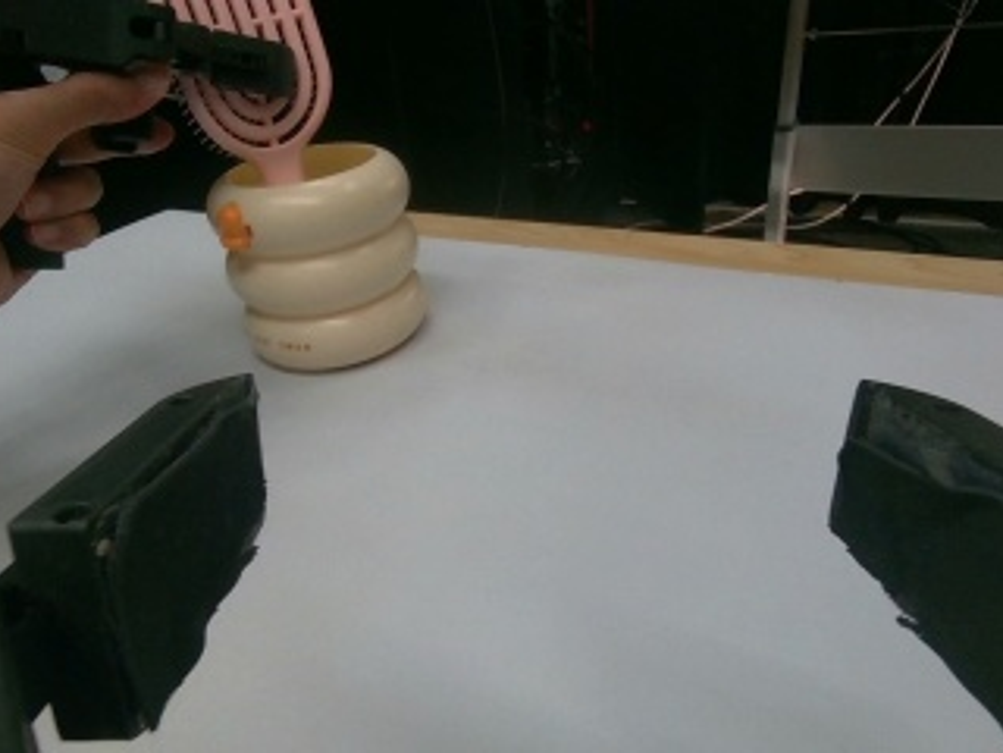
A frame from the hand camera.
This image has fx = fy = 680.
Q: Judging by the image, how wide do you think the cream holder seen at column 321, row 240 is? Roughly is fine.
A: 9 cm
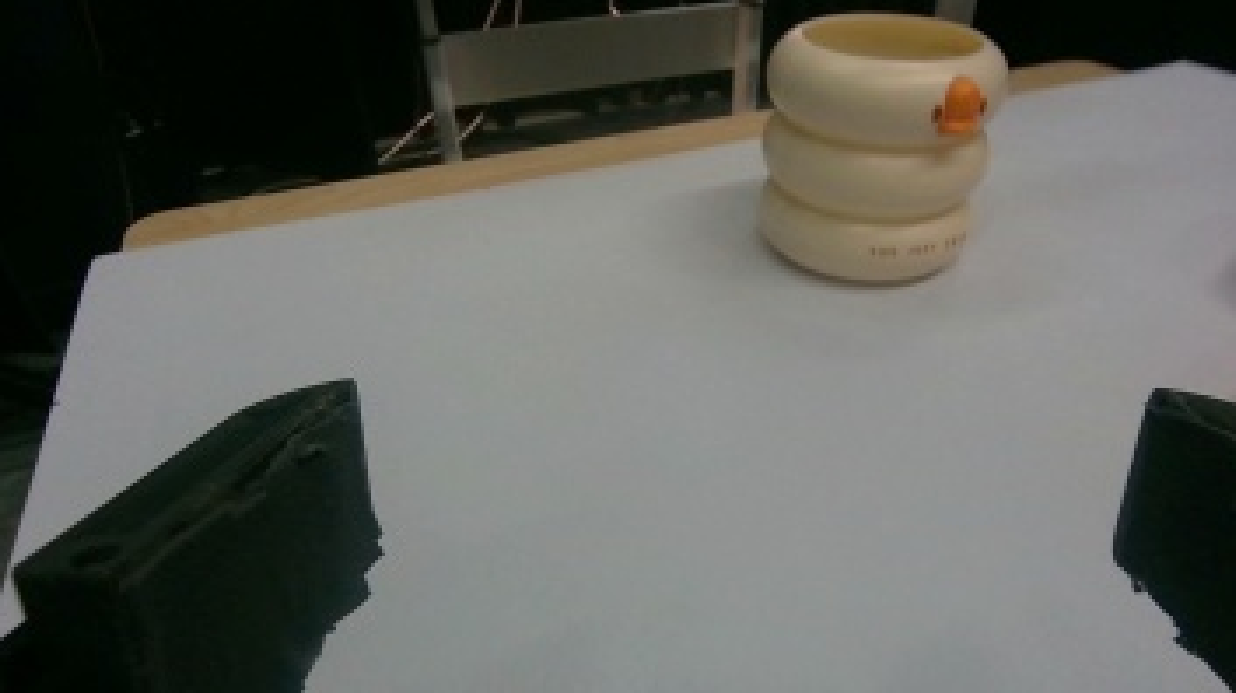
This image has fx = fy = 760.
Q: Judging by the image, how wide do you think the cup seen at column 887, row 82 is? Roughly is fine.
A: 10 cm
